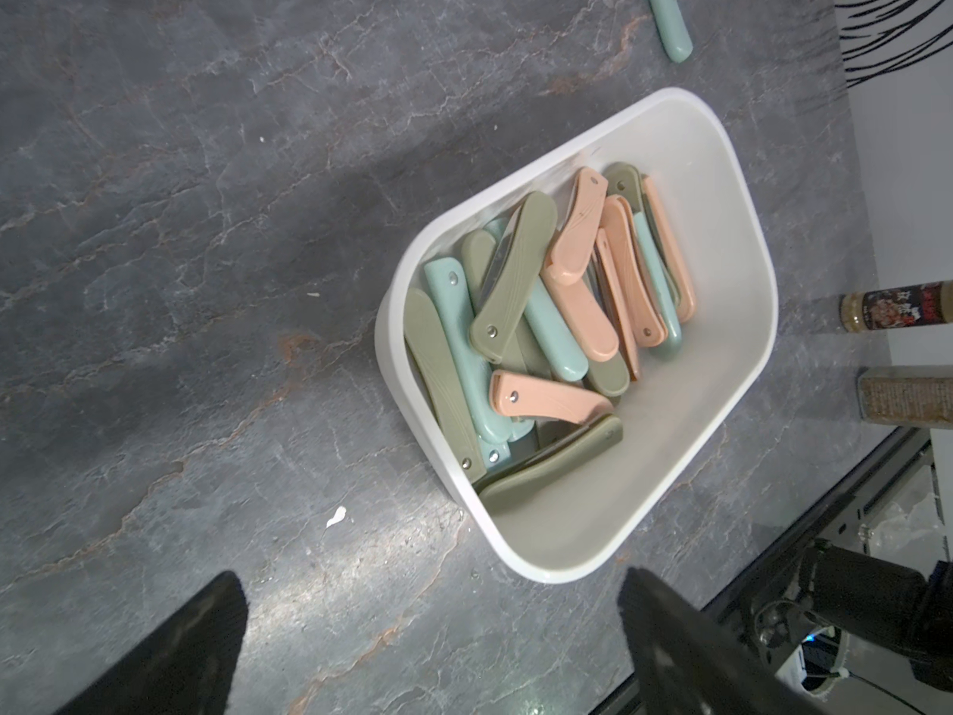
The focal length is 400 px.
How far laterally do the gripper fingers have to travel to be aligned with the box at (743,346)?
19.8 centimetres to the right
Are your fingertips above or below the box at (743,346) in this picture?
below
